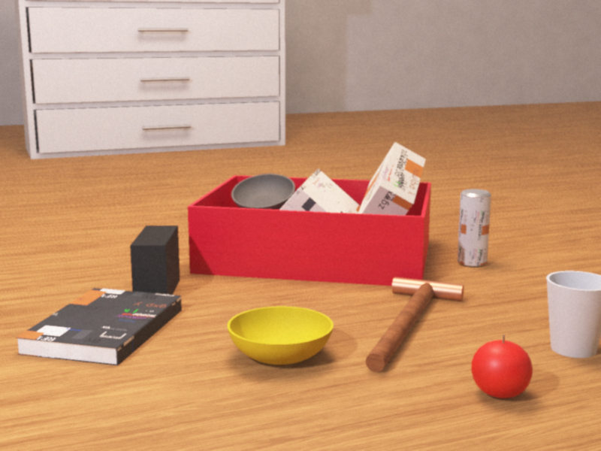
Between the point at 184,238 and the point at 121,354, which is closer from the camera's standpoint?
the point at 121,354

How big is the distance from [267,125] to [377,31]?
1.38m

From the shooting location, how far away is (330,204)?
4.788 ft

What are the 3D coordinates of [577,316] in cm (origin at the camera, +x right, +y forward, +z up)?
(35.5, 104.7, -11.7)

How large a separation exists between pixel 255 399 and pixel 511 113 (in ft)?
10.81

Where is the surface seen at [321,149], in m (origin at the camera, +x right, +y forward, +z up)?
(0.071, 2.809, 0.260)

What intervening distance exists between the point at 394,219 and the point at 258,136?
1.59 meters

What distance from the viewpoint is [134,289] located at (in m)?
1.26

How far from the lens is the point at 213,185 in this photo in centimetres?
219.5

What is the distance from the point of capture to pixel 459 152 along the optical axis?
9.070ft

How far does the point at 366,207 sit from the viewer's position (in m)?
1.42

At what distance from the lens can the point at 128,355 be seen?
3.505 ft

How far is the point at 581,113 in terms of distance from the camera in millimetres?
3942

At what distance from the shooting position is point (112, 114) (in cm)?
266.1

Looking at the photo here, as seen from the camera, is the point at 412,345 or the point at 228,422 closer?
the point at 228,422

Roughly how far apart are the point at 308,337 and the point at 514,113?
10.143ft

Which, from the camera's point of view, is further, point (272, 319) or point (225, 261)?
point (225, 261)
